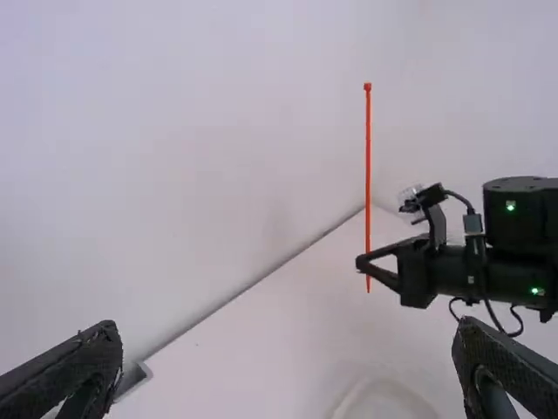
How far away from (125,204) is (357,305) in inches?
19.09

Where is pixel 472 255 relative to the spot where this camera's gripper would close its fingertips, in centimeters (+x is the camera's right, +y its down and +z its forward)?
(18.8, 0.8, 24.6)

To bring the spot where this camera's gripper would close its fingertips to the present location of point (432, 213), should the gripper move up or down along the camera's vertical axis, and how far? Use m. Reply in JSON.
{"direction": "up", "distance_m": 0.034}

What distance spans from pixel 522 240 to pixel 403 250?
0.11 meters

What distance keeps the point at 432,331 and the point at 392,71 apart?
1.922 ft

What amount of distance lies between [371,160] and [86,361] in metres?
0.92

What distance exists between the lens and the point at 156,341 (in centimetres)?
56.2

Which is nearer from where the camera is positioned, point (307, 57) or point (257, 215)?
point (307, 57)

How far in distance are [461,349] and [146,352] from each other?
22.43 inches

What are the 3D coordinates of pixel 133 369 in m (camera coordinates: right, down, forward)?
(-0.238, 0.244, 0.526)

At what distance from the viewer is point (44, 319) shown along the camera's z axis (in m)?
0.40

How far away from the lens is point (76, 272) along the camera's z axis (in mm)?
402

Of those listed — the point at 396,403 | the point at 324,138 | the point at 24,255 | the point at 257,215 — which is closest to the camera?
the point at 24,255

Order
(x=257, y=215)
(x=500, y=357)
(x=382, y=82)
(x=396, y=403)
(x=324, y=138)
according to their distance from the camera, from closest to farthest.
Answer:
(x=500, y=357), (x=396, y=403), (x=257, y=215), (x=324, y=138), (x=382, y=82)

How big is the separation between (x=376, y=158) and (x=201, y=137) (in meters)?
0.61

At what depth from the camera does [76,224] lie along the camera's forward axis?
37.9 cm

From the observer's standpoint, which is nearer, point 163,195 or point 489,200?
point 489,200

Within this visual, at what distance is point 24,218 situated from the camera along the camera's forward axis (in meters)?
0.34

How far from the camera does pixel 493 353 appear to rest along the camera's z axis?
77 mm

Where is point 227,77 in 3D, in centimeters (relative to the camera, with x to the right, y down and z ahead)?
(-7.9, -18.1, 45.3)

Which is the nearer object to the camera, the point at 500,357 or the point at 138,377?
the point at 500,357

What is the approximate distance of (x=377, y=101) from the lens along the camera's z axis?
0.81m

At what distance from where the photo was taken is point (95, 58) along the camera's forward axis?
0.33 metres

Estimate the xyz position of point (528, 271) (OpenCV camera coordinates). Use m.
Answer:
(0.226, 0.055, 0.314)

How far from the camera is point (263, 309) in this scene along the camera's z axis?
0.65 meters

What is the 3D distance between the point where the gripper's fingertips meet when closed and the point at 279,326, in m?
0.56

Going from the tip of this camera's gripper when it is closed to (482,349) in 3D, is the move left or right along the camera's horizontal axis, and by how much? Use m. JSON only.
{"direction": "right", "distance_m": 0.047}
